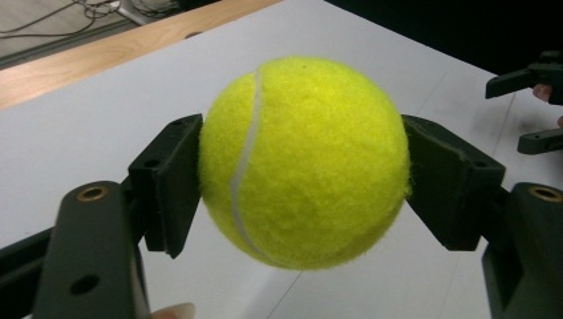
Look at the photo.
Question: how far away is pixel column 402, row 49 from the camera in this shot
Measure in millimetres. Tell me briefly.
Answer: Somewhere near 462 mm.

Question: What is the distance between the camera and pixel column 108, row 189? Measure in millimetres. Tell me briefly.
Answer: 71 mm.

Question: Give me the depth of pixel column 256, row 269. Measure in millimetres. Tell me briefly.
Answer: Close to 202 mm.

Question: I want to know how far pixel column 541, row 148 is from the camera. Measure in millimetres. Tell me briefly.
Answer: Somewhere near 263 mm.

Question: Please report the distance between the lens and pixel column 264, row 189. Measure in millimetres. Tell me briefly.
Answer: 73 mm from the camera.

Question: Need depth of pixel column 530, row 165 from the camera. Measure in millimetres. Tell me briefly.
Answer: 318 mm.

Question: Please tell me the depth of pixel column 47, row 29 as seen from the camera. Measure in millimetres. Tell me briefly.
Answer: Close to 1564 mm.

